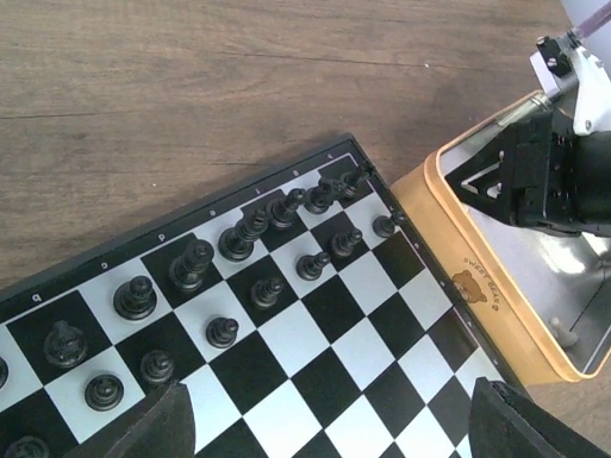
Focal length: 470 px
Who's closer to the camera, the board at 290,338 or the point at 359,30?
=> board at 290,338
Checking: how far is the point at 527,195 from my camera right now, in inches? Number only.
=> 10.5
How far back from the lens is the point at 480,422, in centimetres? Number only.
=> 8.7
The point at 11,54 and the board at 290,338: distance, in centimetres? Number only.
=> 22.3
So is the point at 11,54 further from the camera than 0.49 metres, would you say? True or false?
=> False
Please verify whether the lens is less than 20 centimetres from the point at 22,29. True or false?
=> False
